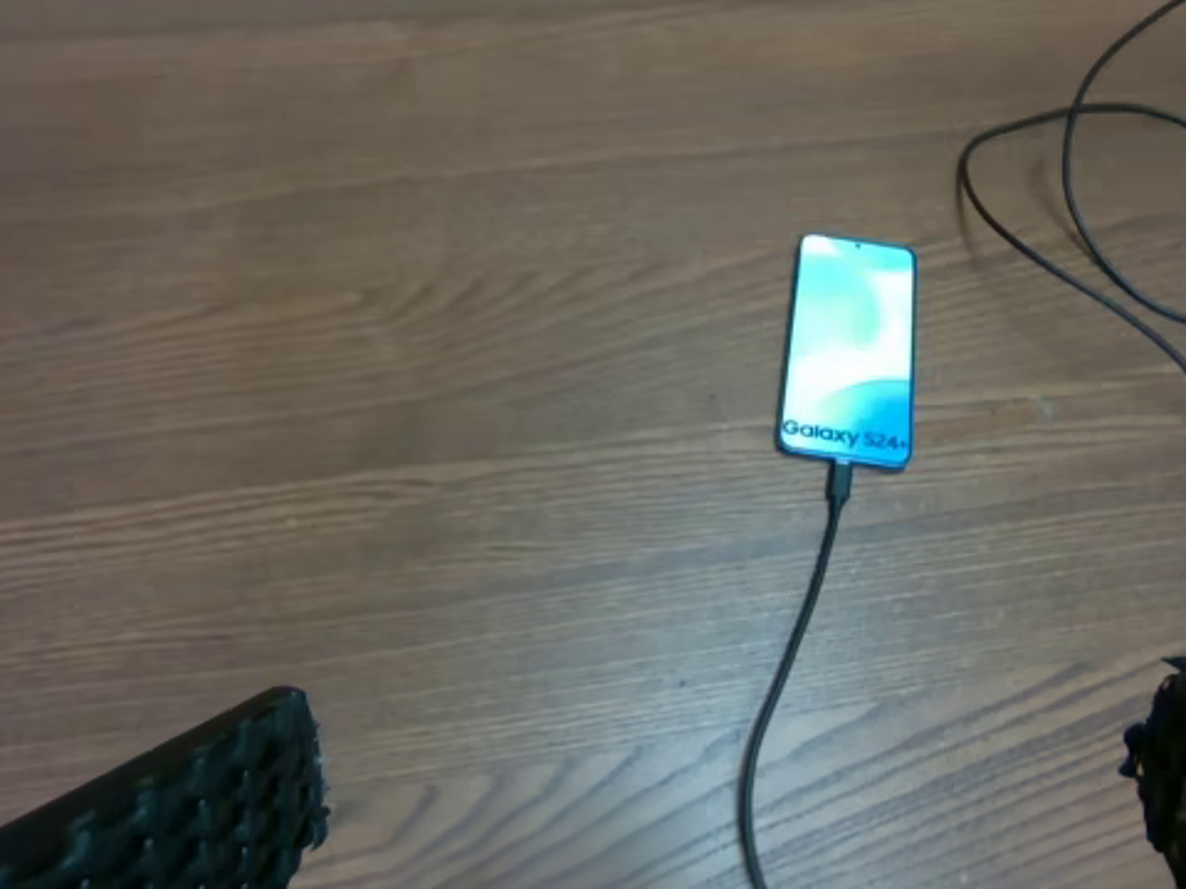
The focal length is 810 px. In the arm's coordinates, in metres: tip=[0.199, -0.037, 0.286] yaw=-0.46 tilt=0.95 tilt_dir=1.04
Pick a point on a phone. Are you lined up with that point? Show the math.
Phone: pixel (846, 408)
Where the gripper would land if it went straight down: (640, 831)
Gap right in the image ~ 0.107 m
Gap up in the image ~ 0.218 m
Image right, in the arm's axes = (cos(yaw), sin(yaw)) = (cos(-0.46), sin(-0.46)) = (0.896, -0.444)
Image up, in the arm's axes = (-sin(yaw), cos(yaw)) = (0.444, 0.896)
Move = gap right * image right + gap up * image up = 0.107 * (0.896, -0.444) + 0.218 * (0.444, 0.896) = (0.193, 0.148) m
Target = tip + move = (0.199, -0.037) + (0.193, 0.148) = (0.392, 0.111) m
Length of the move = sqrt(0.193**2 + 0.148**2) = 0.243 m
Lined up (within 0.02 m)? 0.243 >= 0.02, so no
